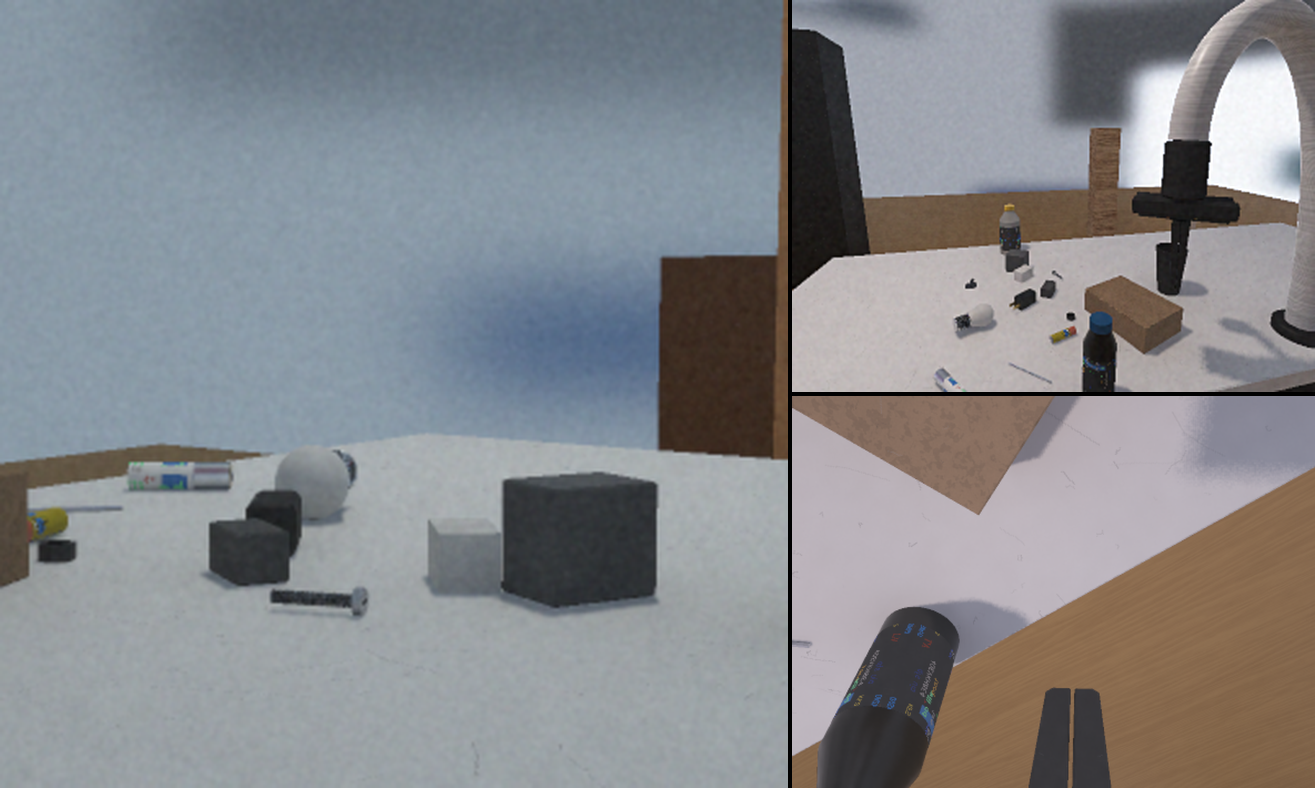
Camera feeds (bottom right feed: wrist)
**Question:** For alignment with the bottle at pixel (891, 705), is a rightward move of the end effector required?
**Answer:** no

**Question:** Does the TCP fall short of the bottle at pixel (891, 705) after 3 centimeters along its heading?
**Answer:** yes

